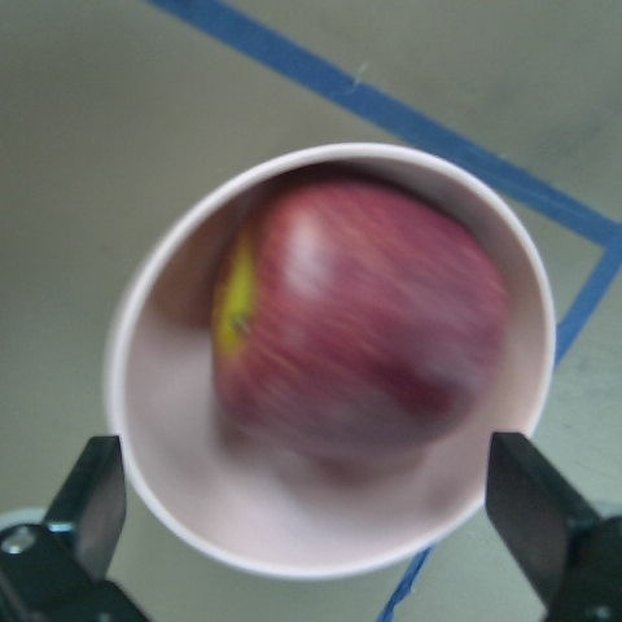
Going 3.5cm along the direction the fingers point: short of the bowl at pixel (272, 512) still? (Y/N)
N

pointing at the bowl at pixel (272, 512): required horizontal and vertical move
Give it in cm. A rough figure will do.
left 1, down 3

